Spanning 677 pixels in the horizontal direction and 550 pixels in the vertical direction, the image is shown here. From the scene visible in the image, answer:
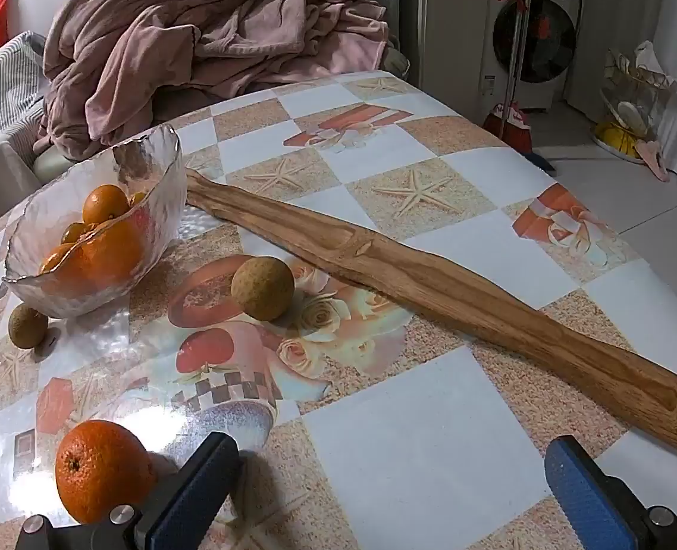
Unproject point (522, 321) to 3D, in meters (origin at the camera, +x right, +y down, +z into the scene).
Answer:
(0.066, 0.016, 0.120)

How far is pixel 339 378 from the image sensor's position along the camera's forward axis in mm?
126

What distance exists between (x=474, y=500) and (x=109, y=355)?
16.3 centimetres

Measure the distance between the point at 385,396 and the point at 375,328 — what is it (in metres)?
0.029

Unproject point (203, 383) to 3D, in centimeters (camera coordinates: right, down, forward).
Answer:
(-5.3, 4.0, 13.1)

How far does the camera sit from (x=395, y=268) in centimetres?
14.5

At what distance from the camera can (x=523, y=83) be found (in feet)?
5.173

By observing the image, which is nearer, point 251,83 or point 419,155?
point 419,155

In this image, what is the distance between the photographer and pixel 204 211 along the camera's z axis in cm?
21.5

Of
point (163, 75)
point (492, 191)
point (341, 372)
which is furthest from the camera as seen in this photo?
point (163, 75)

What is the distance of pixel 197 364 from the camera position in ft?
0.450

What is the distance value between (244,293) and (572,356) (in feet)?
0.402

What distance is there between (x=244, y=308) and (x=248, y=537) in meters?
0.083

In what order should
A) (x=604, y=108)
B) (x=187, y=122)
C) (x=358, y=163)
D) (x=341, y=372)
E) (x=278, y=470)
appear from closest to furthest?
(x=278, y=470) < (x=341, y=372) < (x=358, y=163) < (x=187, y=122) < (x=604, y=108)

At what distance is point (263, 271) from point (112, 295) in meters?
0.091

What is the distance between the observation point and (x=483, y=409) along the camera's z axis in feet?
0.362

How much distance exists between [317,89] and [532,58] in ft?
5.615

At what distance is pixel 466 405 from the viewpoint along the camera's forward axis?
11.3 centimetres

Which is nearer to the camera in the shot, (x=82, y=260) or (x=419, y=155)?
(x=82, y=260)

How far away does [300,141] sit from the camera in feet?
0.869

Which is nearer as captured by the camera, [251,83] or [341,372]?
[341,372]

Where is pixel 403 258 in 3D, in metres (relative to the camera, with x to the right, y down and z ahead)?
(0.026, -0.007, 0.149)

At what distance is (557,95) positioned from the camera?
177.0 centimetres
